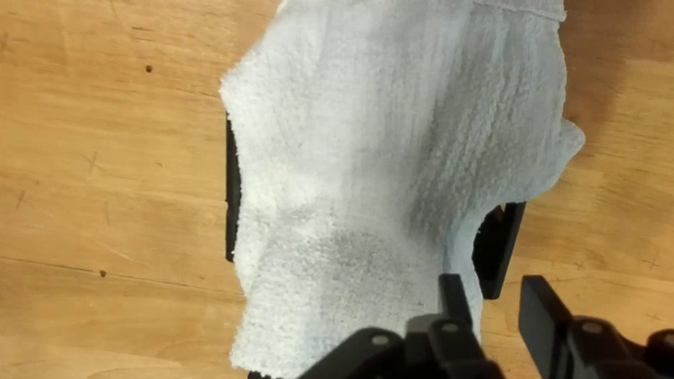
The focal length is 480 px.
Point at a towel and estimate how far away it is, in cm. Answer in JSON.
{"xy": [376, 159], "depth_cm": 18.4}
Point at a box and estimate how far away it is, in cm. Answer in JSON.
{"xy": [499, 254], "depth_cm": 23.1}
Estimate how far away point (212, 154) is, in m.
0.345
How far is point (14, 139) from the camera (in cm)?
34.1
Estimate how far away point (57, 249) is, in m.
0.379
